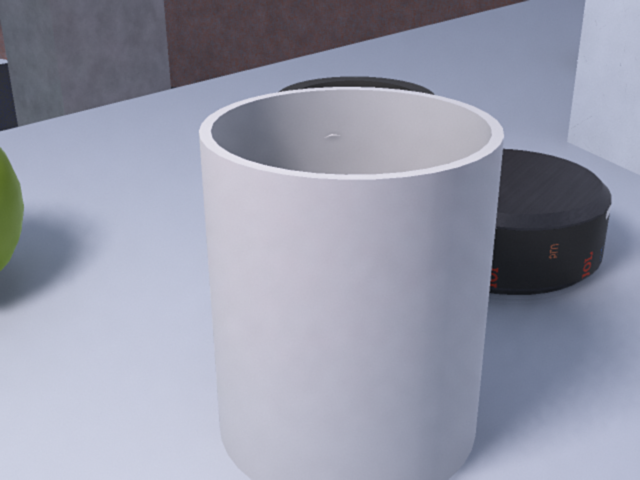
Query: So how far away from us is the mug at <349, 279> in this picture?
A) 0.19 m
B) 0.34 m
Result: A
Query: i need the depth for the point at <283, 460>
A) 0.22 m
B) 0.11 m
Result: A
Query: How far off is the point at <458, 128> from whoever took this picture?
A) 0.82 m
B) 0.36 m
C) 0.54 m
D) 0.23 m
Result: D
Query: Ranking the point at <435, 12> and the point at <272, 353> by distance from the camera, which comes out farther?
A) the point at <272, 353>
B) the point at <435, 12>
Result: B
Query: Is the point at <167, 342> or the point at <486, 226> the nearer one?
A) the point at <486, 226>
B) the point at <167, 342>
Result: A
